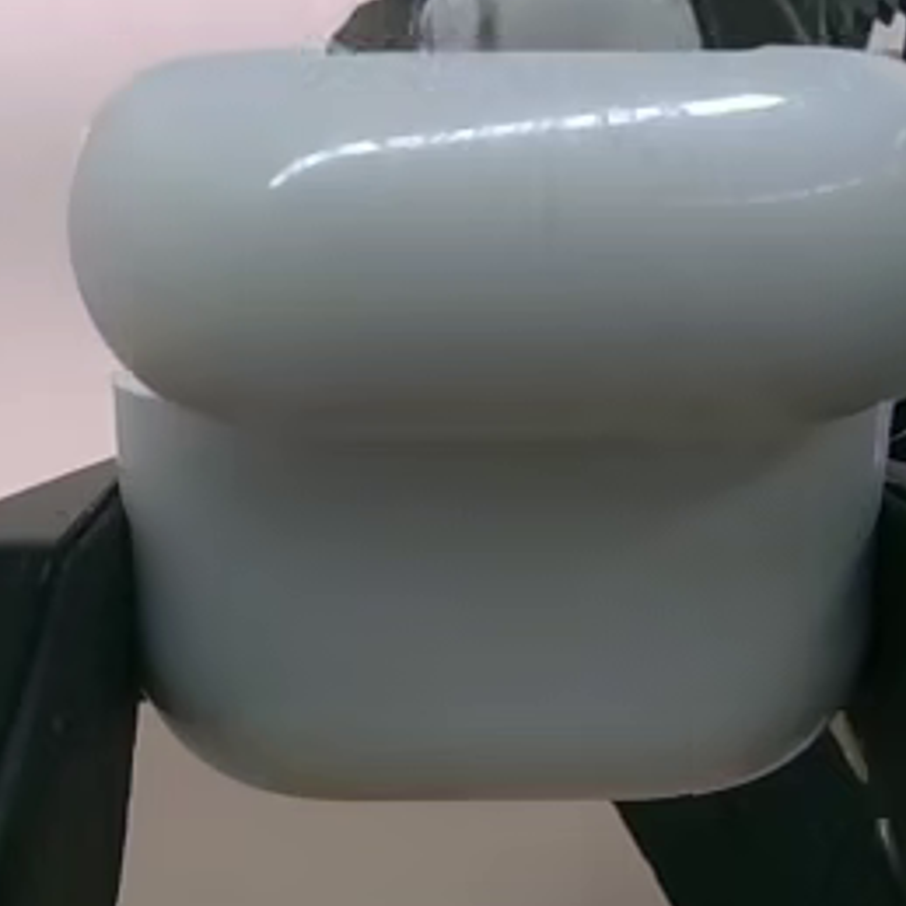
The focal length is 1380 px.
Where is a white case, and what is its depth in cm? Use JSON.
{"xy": [529, 411], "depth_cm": 7.7}
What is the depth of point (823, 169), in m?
0.071
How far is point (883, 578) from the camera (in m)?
0.091
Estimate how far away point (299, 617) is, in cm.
8.7
